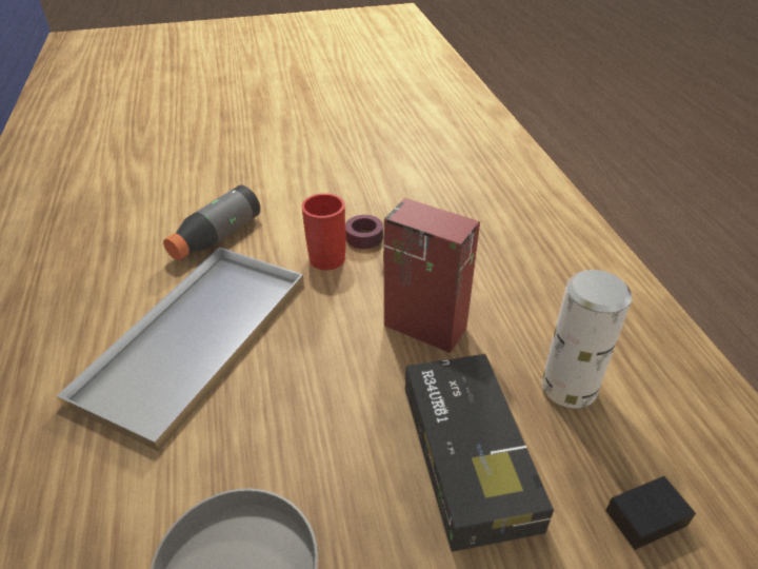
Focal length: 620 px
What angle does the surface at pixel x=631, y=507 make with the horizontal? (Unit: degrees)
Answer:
0
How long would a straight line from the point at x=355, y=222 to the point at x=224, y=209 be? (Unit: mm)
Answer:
164
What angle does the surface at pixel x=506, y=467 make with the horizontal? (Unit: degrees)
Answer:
0
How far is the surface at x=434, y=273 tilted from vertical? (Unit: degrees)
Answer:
0
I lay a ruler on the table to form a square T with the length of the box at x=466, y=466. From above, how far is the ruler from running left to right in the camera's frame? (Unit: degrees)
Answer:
11
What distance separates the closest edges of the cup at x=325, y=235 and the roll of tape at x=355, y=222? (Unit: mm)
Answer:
15
